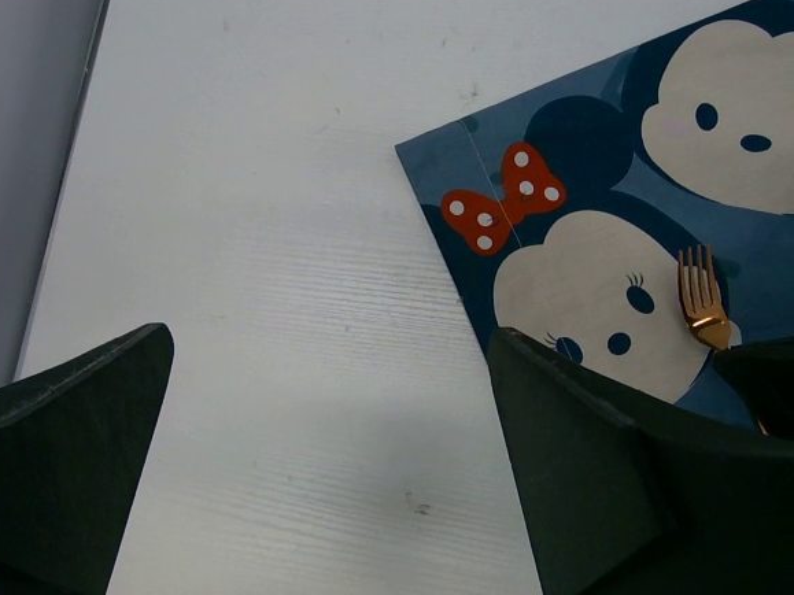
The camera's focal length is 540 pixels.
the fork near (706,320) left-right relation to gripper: right
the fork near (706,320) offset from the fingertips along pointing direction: 4.0 in
